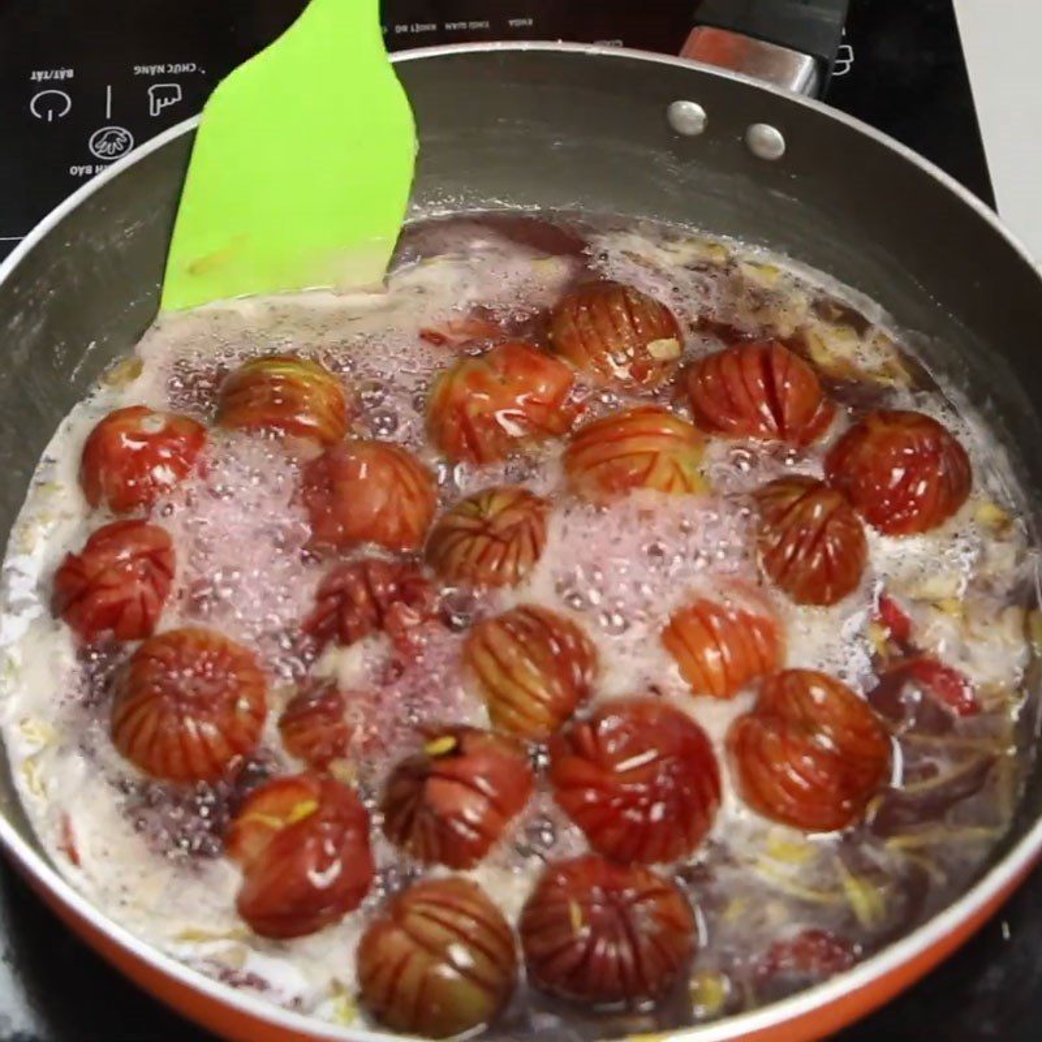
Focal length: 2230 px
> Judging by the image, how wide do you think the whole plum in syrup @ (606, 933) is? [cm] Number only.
4.1
